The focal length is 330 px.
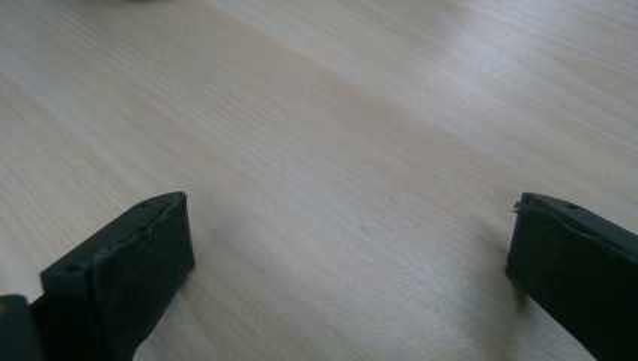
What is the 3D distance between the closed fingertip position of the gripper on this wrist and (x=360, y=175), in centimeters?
1.4

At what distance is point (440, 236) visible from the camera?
110mm

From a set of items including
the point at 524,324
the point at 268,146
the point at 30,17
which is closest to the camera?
the point at 524,324

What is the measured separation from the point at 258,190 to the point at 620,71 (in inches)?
6.47

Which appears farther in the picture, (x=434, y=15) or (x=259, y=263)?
(x=434, y=15)

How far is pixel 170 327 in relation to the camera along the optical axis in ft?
0.318

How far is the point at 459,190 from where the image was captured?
0.118 m

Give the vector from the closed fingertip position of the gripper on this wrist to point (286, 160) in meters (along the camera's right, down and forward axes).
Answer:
(-0.021, -0.016, 0.009)

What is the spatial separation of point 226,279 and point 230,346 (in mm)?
20

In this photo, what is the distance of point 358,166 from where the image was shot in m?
0.121

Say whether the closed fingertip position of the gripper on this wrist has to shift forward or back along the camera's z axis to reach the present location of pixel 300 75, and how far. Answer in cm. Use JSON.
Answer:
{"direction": "forward", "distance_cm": 2.5}

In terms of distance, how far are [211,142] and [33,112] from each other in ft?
0.240

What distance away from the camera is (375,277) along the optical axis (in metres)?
0.104

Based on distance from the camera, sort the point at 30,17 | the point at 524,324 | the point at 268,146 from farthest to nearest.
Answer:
the point at 30,17 > the point at 268,146 > the point at 524,324

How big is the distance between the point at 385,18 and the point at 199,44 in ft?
0.284

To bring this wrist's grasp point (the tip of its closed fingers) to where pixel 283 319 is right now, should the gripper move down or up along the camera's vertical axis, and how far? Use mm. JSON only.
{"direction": "down", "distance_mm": 33}

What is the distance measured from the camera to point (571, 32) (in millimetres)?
150

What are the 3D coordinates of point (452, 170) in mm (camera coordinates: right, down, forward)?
(50, -4, 121)

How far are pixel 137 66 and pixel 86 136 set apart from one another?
3.6 centimetres

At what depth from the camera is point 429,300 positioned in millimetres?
101

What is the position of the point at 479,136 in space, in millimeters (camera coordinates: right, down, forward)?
(63, -18, 128)

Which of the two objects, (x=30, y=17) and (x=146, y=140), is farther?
(x=30, y=17)

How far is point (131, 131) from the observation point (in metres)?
0.125

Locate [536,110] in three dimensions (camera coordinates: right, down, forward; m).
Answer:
(0.089, -0.029, 0.131)

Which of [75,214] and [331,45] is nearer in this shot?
[75,214]

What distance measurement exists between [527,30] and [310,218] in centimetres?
13.7

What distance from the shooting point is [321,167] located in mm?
121
